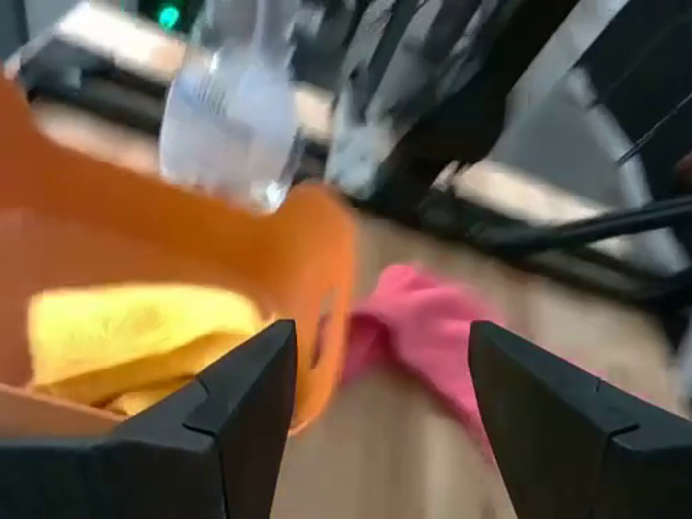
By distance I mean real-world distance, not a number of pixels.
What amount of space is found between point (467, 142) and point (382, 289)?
0.149 metres

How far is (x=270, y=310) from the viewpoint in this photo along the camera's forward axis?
0.376 meters

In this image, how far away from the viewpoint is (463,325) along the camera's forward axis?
1.395 feet

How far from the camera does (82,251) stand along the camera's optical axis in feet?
1.142

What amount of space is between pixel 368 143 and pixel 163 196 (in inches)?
10.11

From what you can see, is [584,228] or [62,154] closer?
[62,154]

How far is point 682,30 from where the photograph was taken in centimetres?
281.5

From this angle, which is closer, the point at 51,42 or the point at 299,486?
the point at 299,486

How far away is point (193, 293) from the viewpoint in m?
0.293

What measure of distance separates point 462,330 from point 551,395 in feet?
1.182

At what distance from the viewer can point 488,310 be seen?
46.8 centimetres

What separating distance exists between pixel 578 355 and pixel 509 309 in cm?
8.8

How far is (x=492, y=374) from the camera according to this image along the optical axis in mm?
91

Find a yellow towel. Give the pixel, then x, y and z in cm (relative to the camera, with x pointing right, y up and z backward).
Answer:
(134, 335), at (-11.7, -4.2, -25.7)

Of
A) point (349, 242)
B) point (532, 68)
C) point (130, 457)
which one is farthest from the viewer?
point (532, 68)

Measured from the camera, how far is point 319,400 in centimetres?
23.4

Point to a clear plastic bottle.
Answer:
[235, 121]

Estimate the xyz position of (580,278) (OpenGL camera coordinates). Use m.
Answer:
(0.280, -0.023, -0.554)

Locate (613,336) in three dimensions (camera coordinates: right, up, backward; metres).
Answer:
(0.307, -0.089, -0.531)
